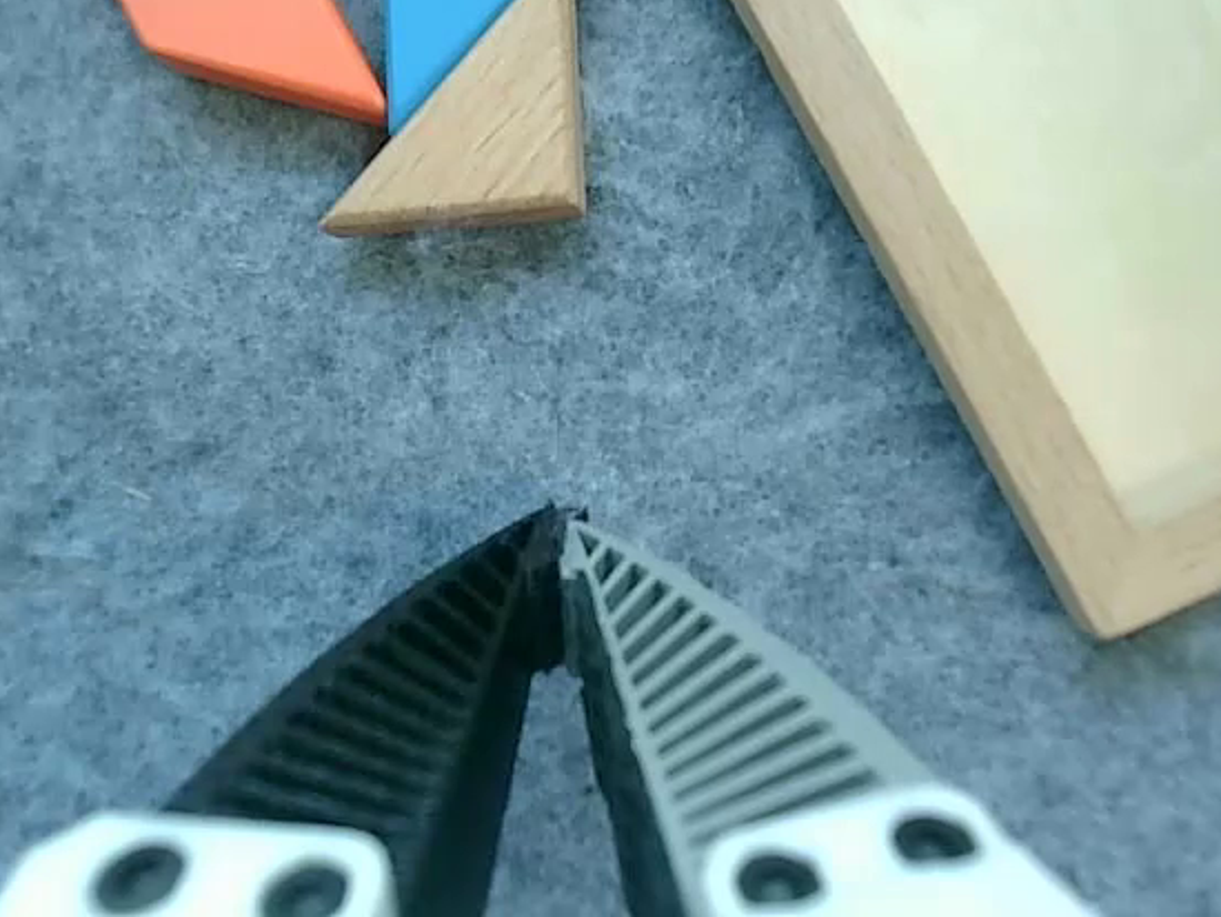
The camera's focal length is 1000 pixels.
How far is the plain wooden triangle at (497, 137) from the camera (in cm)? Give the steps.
Physical span ≈ 2.4 cm
Edge pixels: (440, 87), (582, 211)
Span in the image = √((582 − 440)² + (211 − 87)²) = 189 px
Depth = focal length × physical span ÷ span in the image = 1000 × 2.4 ÷ 189 = 12.7 cm
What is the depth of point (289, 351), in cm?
13.8
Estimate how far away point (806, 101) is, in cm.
12.9
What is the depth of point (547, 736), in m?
0.131
